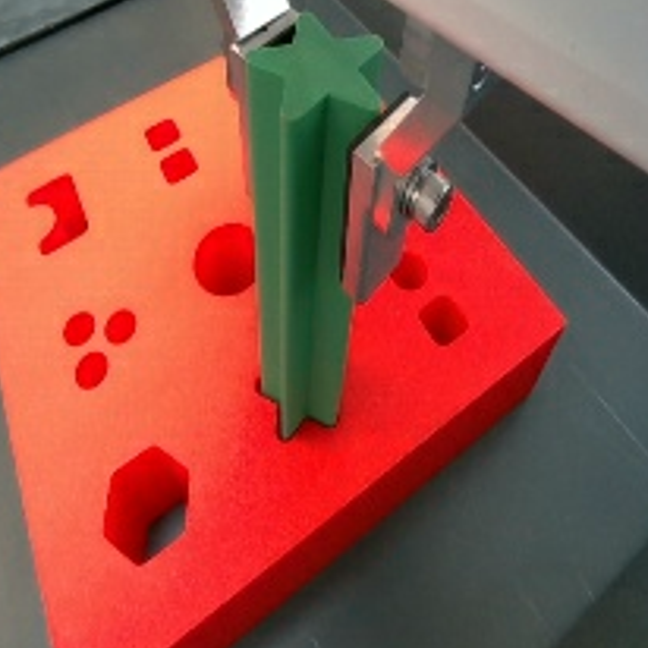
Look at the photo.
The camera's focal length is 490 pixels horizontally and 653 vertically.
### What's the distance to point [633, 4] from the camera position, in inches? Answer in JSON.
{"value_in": 2.4}

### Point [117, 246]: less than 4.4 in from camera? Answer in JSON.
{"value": false}

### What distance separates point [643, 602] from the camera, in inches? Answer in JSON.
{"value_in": 8.4}

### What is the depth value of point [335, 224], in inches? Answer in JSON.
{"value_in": 5.6}

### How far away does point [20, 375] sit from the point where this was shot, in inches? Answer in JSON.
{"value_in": 8.4}

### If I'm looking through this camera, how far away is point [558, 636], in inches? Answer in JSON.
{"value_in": 8.6}

